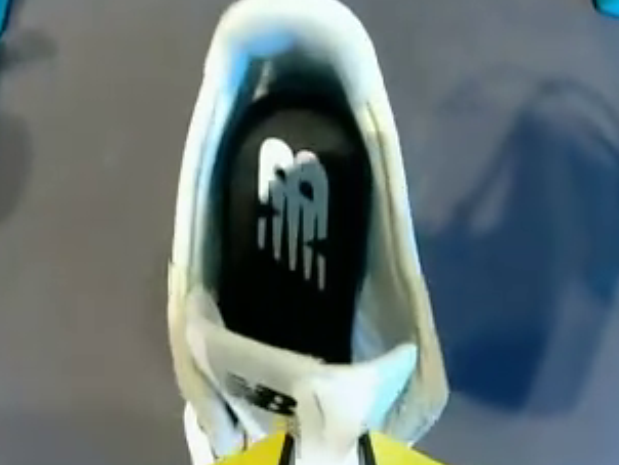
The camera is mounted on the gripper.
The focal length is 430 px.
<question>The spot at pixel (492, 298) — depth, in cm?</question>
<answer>22.2 centimetres</answer>
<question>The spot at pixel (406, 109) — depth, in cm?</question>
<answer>22.3 centimetres</answer>
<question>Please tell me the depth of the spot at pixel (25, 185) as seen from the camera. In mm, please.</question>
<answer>212 millimetres</answer>
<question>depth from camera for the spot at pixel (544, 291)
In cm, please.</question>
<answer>22.4 centimetres</answer>
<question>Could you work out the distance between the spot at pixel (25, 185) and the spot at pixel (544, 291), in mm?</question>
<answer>309 millimetres</answer>
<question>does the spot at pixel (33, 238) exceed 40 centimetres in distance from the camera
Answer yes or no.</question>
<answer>No</answer>
